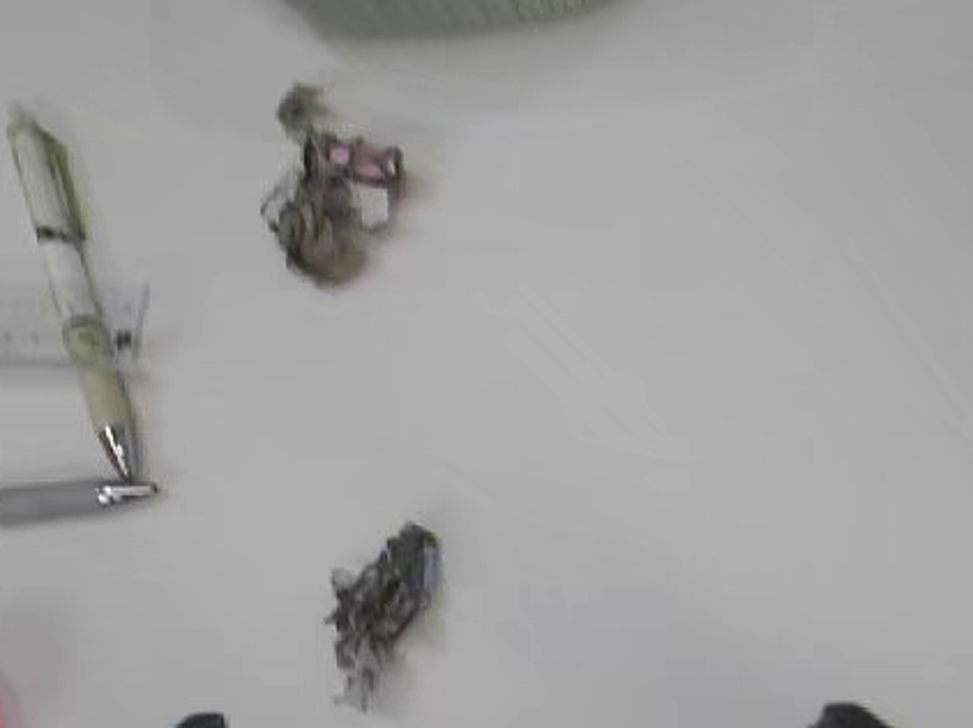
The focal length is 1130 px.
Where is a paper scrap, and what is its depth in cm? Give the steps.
Location: (383, 609)
Endpoints: (336, 663), (423, 525)
Size in pixels = sqrt((423 - 336)^2 + (663 - 525)^2) = 163 px
Physical size ≈ 4.6 cm
Distance from the camera = focal length * physical size / size in pixels = 1130 * 4.6 / 163 = 31.9 cm
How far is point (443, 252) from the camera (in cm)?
35.8
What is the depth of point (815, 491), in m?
0.316
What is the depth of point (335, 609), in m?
0.319
